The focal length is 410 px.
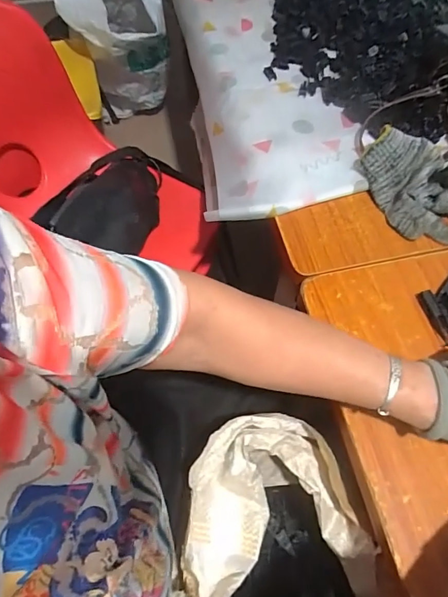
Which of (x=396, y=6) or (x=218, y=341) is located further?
(x=396, y=6)

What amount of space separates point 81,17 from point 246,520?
106.6cm

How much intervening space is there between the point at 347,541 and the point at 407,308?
0.27 meters

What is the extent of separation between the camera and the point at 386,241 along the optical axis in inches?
19.91

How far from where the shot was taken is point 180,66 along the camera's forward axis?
1187mm

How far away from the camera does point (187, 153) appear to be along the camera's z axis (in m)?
1.51

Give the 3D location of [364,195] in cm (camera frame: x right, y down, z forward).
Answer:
(18.5, -13.6, 53.3)

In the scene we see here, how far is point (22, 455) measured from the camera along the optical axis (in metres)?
0.22

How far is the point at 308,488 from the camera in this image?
1.532ft

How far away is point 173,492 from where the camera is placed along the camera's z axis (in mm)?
499

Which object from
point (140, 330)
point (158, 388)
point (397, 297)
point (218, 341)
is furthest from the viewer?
point (158, 388)

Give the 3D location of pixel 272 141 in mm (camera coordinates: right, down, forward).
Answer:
(69, -220, 569)

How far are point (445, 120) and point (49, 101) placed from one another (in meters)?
0.64

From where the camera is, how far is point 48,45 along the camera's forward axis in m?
0.61

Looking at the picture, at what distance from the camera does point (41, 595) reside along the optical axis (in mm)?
230

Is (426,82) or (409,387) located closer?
(409,387)

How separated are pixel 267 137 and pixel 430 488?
463mm

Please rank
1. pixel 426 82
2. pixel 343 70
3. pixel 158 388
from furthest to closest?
pixel 343 70 → pixel 426 82 → pixel 158 388

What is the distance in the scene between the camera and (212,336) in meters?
0.34

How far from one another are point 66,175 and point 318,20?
0.56m

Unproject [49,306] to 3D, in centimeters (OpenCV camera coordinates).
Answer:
(-9.4, 0.4, 22.6)

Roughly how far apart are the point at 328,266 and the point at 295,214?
83 millimetres

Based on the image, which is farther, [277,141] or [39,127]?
[39,127]
